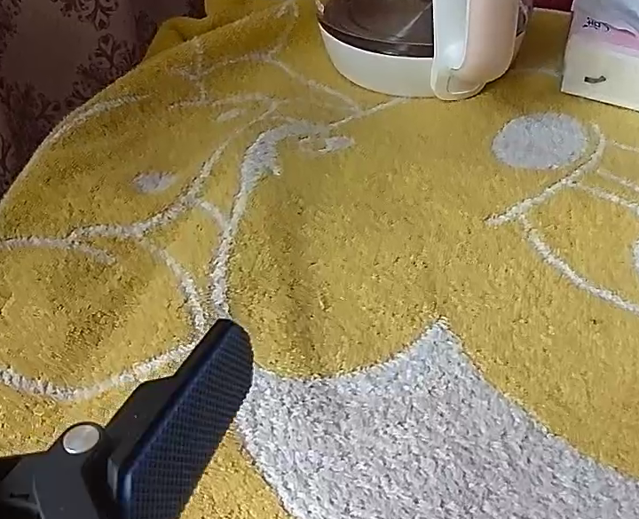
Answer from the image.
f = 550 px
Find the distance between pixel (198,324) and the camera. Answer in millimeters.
I'd say 219 mm.
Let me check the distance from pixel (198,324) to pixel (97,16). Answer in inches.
Looks like 20.2 in.
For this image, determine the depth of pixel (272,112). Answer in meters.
I'd say 0.323 m.
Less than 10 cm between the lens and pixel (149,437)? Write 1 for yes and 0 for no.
1
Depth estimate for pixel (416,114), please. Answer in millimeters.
Around 317 mm.
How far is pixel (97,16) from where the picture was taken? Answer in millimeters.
It's about 570 mm away.
